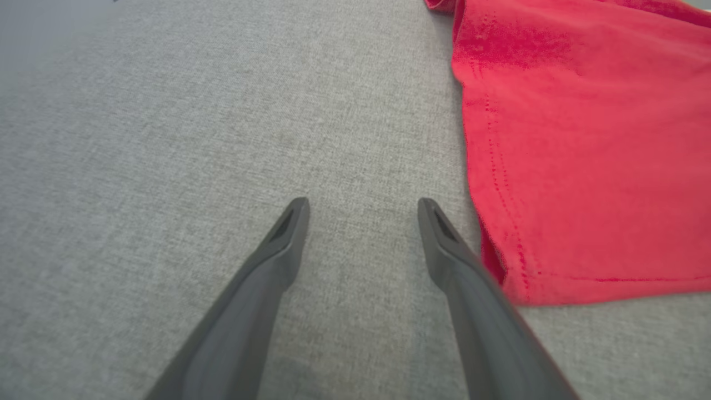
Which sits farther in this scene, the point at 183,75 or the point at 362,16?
the point at 362,16

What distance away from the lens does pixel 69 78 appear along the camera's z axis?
0.456ft

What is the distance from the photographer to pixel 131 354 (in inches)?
3.24

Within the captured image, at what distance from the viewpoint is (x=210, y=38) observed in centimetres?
15.9

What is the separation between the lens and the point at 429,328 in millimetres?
90

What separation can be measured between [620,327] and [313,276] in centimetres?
11.3

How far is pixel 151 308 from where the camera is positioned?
3.46 inches

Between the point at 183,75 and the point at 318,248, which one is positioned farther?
the point at 183,75

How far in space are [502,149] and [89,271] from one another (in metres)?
0.173

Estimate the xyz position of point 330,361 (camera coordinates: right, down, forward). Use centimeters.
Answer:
(-0.8, 5.4, 8.5)

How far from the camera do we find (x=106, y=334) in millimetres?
84

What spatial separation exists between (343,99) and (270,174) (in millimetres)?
54

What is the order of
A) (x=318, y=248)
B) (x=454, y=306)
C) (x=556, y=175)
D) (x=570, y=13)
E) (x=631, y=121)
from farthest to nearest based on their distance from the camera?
(x=570, y=13) > (x=631, y=121) > (x=556, y=175) > (x=318, y=248) > (x=454, y=306)

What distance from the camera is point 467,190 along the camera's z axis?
0.378 feet

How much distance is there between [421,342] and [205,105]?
0.137 m

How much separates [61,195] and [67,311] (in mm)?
48

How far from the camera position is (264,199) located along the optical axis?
0.107 meters

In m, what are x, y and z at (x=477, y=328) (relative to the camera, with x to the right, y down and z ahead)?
(0.029, 0.032, 0.063)

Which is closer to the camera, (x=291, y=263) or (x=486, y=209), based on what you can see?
(x=291, y=263)

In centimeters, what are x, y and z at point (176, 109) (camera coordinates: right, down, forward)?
(-8.5, -3.9, 12.7)

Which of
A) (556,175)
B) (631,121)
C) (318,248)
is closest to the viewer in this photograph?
(318,248)

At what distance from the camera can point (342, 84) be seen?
0.466 feet

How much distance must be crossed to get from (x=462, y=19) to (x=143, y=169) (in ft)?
0.601
